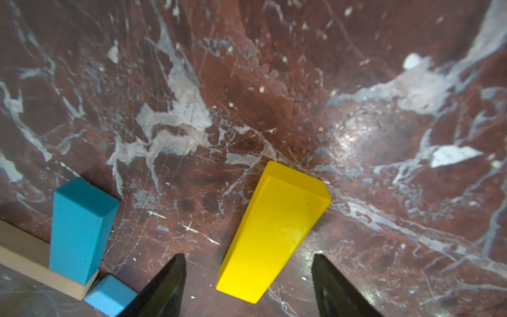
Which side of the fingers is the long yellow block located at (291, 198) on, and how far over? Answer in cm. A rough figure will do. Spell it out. right two centimetres
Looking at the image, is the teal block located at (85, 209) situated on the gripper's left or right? left
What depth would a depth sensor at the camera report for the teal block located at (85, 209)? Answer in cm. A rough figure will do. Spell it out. ten centimetres
